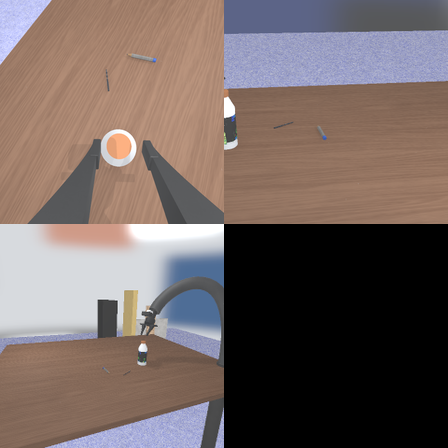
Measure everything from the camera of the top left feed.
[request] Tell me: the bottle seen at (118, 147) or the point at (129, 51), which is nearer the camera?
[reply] the bottle seen at (118, 147)
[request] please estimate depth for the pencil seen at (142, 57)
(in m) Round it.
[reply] 0.36 meters
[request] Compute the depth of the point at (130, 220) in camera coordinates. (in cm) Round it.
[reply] 26 centimeters
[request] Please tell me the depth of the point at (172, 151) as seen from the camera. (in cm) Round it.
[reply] 30 centimeters
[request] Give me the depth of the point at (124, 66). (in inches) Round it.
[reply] 14 inches
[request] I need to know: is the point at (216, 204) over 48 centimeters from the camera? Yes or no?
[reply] no
